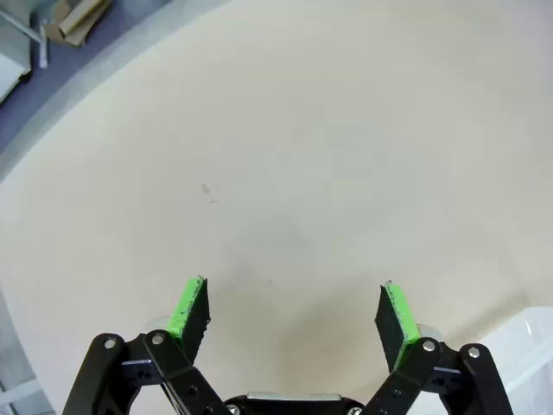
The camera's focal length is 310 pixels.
The z-distance from the camera to pixel 113,315 is 25.4 centimetres.
The z-distance from the camera to pixel 45,379 is 26.0 centimetres.
The z-distance from the camera to pixel 373,23 is 24.6 centimetres.
The z-distance from the camera to pixel 199,299 is 12.4 centimetres.
The z-distance from the camera to pixel 200,201 is 25.1 centimetres.
The z-distance from the camera to pixel 54,177 is 27.9 centimetres.
